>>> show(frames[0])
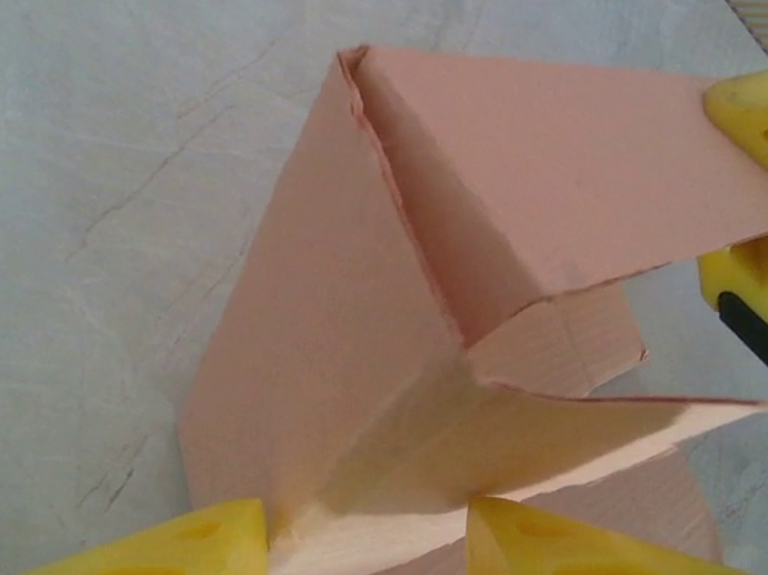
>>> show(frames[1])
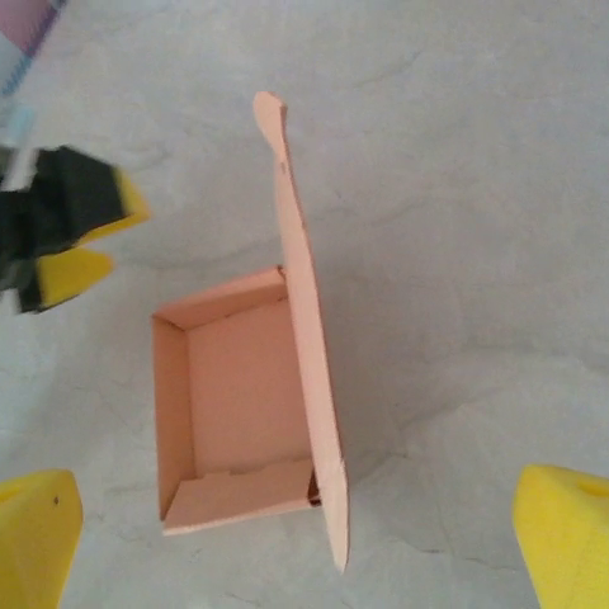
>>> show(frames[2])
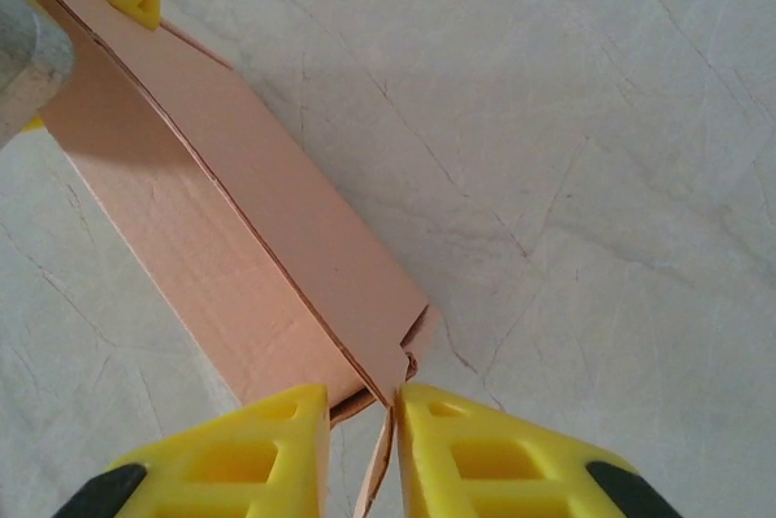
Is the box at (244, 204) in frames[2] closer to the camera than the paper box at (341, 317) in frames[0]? no
